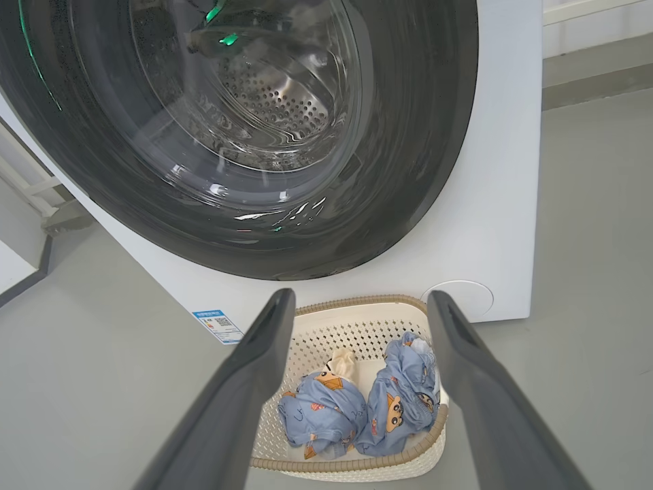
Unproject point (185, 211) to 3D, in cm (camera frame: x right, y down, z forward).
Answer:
(-17.7, -4.2, 44.4)

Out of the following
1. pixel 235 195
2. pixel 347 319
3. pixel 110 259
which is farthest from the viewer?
pixel 110 259

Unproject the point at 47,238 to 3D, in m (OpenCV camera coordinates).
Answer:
(-1.362, -0.032, 1.730)

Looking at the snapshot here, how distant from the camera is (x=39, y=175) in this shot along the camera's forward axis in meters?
1.726

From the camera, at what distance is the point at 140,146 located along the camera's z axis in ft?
1.387

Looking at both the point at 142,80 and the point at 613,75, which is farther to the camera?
the point at 613,75

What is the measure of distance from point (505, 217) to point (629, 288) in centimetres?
29.3

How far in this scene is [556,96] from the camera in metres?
0.920

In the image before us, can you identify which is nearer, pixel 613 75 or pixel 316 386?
pixel 316 386

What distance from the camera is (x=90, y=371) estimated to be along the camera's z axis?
0.842 meters

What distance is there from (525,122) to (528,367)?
13.47 inches

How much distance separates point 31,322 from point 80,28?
1.212 meters

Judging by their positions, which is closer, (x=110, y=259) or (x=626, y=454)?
(x=626, y=454)

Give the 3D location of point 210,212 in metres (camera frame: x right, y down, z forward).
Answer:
(-0.146, -0.041, 0.444)

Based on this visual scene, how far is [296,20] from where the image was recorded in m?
0.330

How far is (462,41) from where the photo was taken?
9.61 inches

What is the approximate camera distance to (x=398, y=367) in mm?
436

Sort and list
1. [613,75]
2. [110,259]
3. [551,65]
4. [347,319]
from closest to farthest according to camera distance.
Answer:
[347,319], [613,75], [551,65], [110,259]

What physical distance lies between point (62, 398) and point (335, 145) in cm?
87.6

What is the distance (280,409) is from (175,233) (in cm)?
29.5

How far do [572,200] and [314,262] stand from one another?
22.77 inches

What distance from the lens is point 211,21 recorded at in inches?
13.98

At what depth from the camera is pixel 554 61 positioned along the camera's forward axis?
1.015 meters
